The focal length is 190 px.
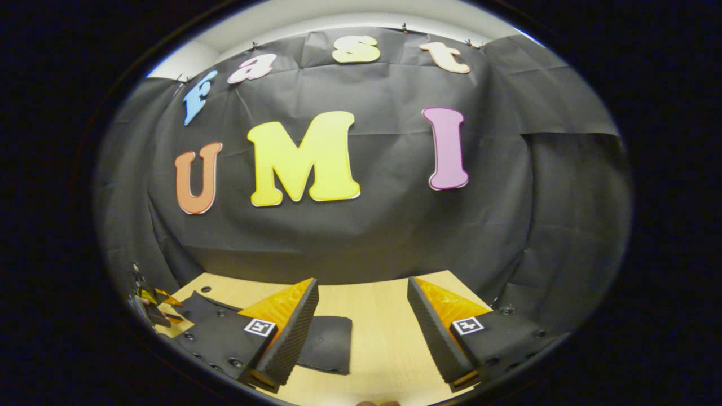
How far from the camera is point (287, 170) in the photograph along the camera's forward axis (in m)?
0.508

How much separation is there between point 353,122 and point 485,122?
55.1 cm

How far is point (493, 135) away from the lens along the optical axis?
0.554 meters

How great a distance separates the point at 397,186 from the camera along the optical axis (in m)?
0.535

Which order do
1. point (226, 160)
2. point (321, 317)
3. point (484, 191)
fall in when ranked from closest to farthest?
point (321, 317) < point (226, 160) < point (484, 191)

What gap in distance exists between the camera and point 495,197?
1.966 ft

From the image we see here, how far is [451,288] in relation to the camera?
52.1cm

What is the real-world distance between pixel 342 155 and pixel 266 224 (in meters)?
0.343

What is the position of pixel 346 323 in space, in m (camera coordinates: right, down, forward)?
(-0.044, 0.360, 0.403)

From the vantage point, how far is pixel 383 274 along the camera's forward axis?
2.032 ft

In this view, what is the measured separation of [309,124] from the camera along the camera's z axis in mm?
503

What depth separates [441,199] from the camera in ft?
1.869

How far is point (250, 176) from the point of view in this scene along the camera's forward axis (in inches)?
19.90

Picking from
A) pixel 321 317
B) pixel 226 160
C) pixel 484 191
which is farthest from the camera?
pixel 484 191

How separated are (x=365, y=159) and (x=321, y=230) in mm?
278

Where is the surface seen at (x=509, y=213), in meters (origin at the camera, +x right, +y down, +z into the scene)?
(0.631, 0.029, 0.589)

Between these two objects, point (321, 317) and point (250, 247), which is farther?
point (250, 247)

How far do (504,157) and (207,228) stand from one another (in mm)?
1259

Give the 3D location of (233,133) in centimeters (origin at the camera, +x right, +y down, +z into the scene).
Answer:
(-46.5, -30.4, 47.8)

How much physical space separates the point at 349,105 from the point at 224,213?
0.606 meters

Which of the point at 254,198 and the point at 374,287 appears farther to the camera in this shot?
the point at 374,287

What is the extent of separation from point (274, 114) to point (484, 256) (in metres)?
1.018

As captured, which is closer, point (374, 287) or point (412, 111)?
point (412, 111)
